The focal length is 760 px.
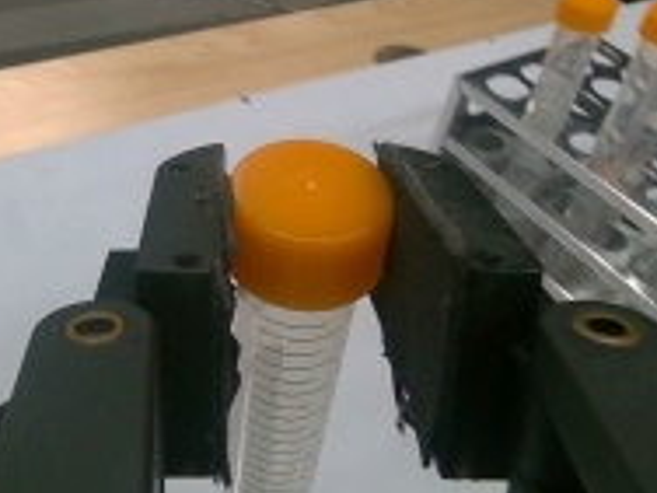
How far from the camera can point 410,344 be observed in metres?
0.092

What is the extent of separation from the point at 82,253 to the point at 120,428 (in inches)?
11.03

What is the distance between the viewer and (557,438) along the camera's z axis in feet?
0.251

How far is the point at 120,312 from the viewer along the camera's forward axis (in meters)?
0.073

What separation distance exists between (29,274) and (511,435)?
267mm

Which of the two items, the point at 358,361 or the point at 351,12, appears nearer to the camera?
the point at 358,361

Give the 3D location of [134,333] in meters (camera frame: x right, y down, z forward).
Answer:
(-0.018, 0.008, 0.070)

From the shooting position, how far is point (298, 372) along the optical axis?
4.02 inches

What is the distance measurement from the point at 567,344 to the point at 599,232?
279 millimetres

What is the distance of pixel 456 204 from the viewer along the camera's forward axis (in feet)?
0.297

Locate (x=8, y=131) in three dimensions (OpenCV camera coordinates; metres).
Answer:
(-0.177, -0.063, 0.396)

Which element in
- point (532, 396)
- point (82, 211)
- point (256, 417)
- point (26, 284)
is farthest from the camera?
point (82, 211)

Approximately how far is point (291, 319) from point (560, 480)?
0.034 meters

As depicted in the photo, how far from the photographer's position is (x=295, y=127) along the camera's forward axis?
1.368 feet

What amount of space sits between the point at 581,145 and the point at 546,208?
3.1cm

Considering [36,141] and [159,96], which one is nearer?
[36,141]

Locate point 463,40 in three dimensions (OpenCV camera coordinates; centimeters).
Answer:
(9.7, -15.3, 57.2)

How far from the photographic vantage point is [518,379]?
0.082 meters

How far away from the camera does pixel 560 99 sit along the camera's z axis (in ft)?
1.070

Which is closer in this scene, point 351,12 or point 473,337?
point 473,337

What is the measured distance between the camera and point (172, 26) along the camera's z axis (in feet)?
5.758

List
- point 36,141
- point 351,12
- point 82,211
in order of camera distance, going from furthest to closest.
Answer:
point 351,12 > point 36,141 > point 82,211

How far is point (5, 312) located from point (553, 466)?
26.2 centimetres
